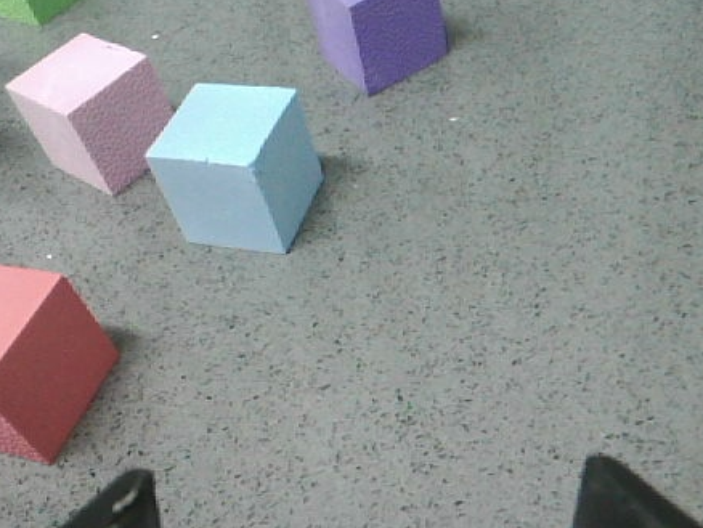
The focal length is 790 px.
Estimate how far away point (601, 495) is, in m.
0.104
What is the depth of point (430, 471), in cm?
31.8
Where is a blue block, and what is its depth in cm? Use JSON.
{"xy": [235, 162], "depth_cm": 36.9}
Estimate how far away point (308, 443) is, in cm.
33.6
